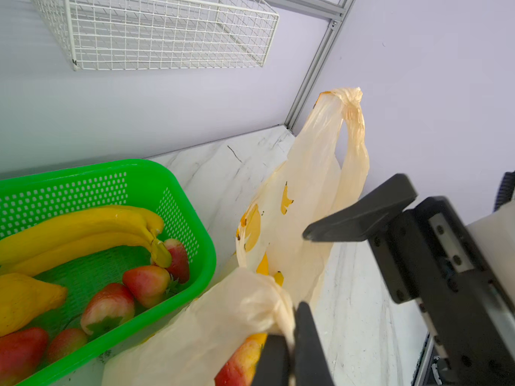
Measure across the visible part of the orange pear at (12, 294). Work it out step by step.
Actual size ≈ 6.4 cm
Edge pixels: (1, 275), (28, 323)
Size in pixels = √((28 - 1)² + (323 - 275)²) = 55 px
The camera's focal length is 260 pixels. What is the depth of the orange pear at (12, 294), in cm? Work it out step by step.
Distance = focal length × actual size / size in pixels = 260 × 6.4 / 55 = 30.3 cm
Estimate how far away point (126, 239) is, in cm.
42.3
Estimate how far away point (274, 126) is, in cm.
96.8
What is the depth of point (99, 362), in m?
0.347
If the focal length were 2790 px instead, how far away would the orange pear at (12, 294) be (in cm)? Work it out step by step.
Distance = focal length × actual size / size in pixels = 2790 × 6.4 / 55 = 324.7 cm
